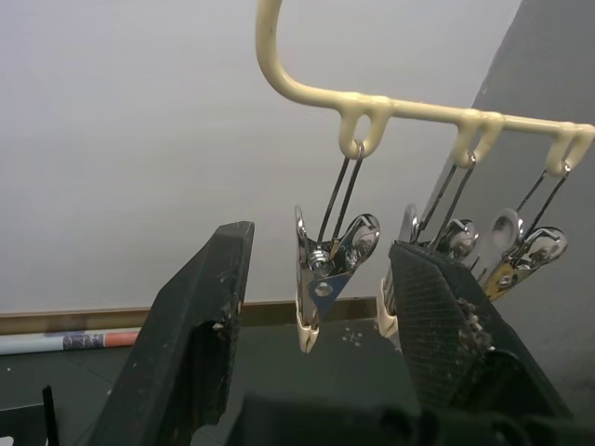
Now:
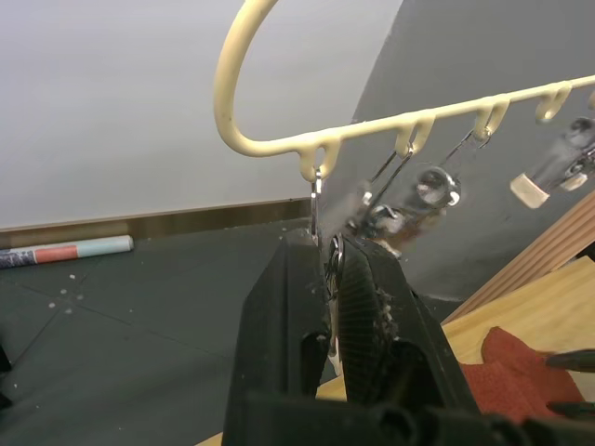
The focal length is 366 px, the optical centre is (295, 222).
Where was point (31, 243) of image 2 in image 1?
[104, 327]
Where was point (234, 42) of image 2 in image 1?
moved
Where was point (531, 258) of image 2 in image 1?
out of view
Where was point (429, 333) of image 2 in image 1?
on the gripper
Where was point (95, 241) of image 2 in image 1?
hidden
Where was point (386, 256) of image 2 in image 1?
on the gripper
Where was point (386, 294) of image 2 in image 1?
on the gripper
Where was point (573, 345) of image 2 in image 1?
out of view
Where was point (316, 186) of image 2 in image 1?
moved
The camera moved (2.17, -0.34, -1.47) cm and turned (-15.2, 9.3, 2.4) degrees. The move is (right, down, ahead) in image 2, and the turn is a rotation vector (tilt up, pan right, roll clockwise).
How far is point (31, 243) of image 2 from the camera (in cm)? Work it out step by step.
In image 1: (104, 327)
Lens distortion: small
With the camera's turn undone = (104, 327) rotated by (15.2, -9.3, -2.4) degrees = (35, 242)
Disparity in x = 35 - 31 = 4 px, too small to triangulate
Depth ≈ 96.2 cm
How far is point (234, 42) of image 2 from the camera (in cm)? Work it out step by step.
In image 1: it moved, so can't triangulate
Depth ≈ 7.9 cm
